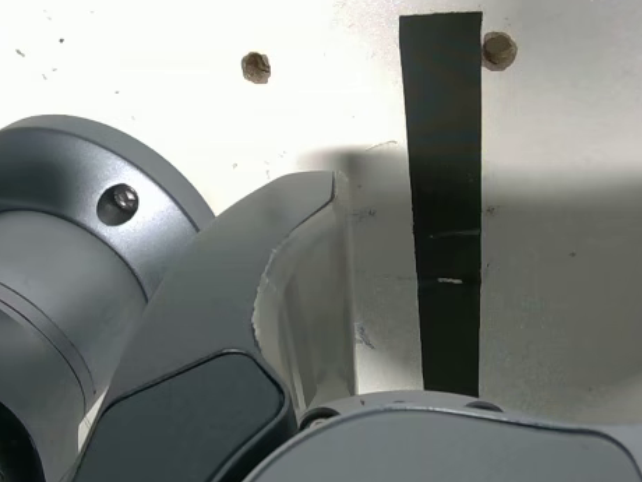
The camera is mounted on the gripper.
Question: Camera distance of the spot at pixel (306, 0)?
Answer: Its depth is about 13.6 cm.

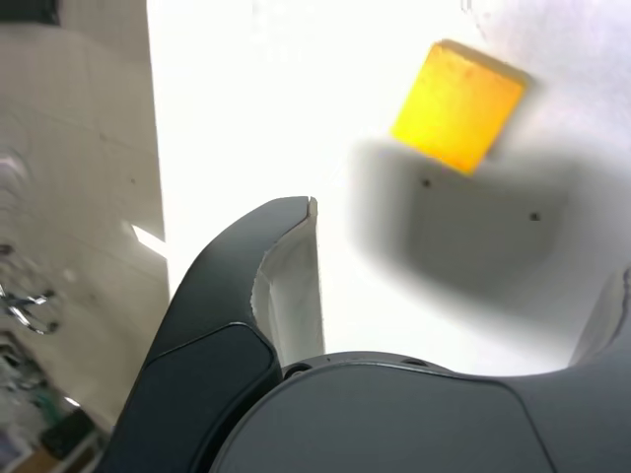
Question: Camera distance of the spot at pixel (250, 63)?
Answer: Its depth is about 23.0 cm.

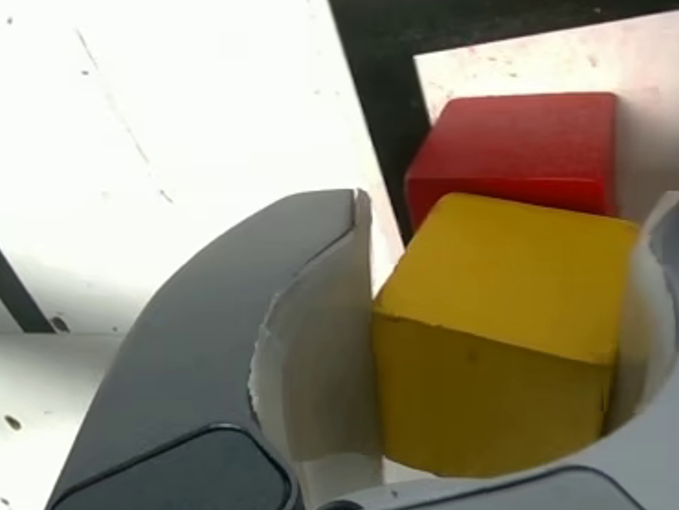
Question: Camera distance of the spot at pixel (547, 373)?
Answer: Its depth is about 10.9 cm.

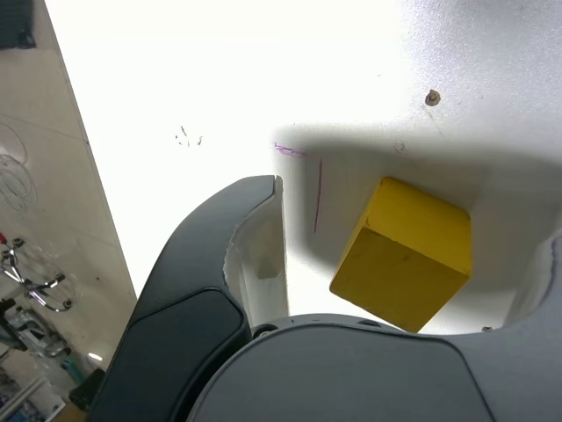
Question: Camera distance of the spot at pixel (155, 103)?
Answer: Its depth is about 18.5 cm.

